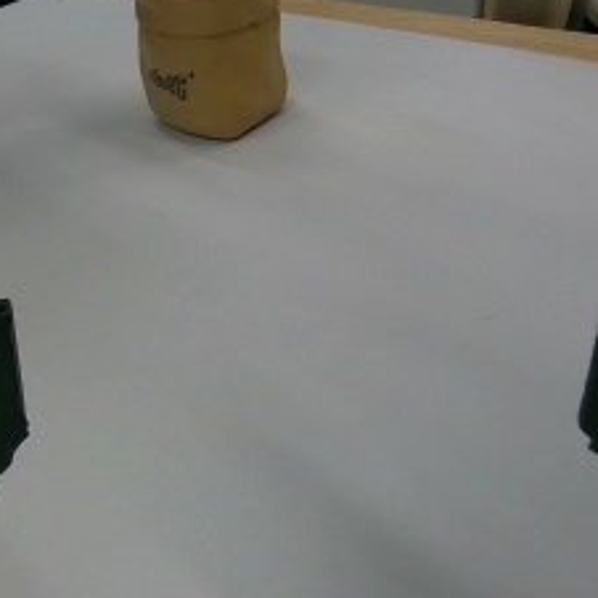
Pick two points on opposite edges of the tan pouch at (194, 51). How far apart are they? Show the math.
Physical size ≈ 7.4 cm
Opposite edges: (142, 56), (279, 45)
Size in the image = sqrt((279 - 142)^2 + (56 - 45)^2) = 137 px
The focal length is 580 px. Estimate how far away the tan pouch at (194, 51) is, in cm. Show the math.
Distance from the camera = focal length * physical size / size in the image = 580 * 7.4 / 137 = 31.3 cm
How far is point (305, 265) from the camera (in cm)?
23.3
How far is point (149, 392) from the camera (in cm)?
19.5
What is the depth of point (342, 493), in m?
0.159
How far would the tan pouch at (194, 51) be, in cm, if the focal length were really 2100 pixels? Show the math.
Distance from the camera = focal length * physical size / size in the image = 2100 * 7.4 / 137 = 113.4 cm
